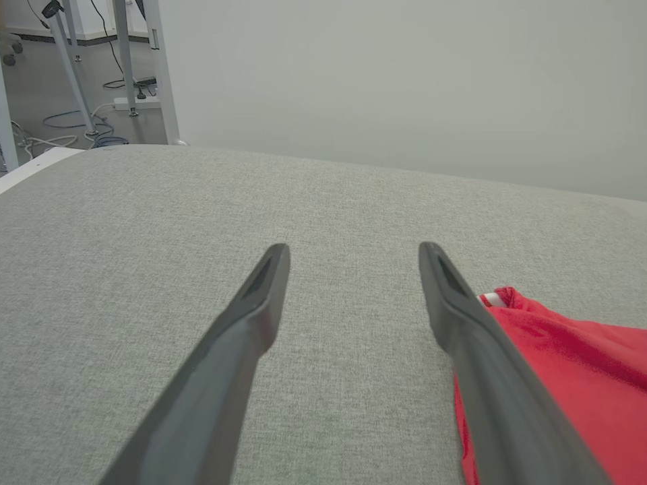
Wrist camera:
The z-distance from the camera to the point at (645,23) is 47 cm.
The range from the camera to the point at (430,451) is 18 cm.
In this image, the depth of the point at (357,52) is roughly 57 cm.
The image puts the point at (316,79) at a depth of 61 cm.
Taking depth into account, the point at (645,23) and the point at (430,451) are 72 cm apart.
